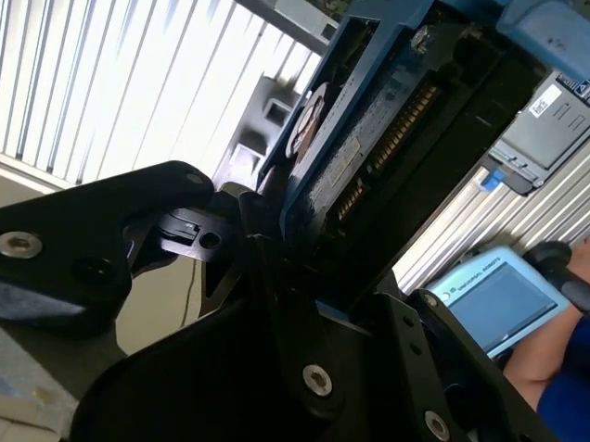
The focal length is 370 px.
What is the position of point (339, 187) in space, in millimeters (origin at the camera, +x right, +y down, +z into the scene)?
(12, -9, 97)

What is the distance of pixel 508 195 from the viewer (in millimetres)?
548

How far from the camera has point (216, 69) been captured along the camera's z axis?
45.1cm

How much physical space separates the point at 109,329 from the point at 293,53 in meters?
0.441

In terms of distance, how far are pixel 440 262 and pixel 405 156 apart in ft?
1.881

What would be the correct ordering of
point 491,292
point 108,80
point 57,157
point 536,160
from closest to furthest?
point 536,160 < point 108,80 < point 57,157 < point 491,292

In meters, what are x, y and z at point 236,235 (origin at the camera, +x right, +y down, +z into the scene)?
(-0.017, 0.004, 0.105)

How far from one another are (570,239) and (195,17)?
2.141 feet

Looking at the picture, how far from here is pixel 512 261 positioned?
56.5 centimetres

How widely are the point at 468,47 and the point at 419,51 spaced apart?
13 mm

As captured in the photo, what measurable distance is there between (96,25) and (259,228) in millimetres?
452

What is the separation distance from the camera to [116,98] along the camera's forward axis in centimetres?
46.6

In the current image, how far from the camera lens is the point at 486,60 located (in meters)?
0.074

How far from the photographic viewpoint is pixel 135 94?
1.519 feet

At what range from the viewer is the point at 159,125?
48.4 cm

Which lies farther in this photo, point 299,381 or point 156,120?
point 156,120

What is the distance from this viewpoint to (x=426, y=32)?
0.087 meters

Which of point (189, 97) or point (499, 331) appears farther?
point (499, 331)

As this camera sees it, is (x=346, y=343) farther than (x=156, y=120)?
No

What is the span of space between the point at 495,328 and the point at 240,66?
60.6 centimetres

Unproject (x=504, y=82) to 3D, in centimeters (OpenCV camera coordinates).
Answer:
(4.3, -2.9, 7.5)

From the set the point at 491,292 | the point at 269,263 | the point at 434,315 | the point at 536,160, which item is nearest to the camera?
the point at 269,263

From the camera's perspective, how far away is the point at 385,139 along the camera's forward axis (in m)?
0.088
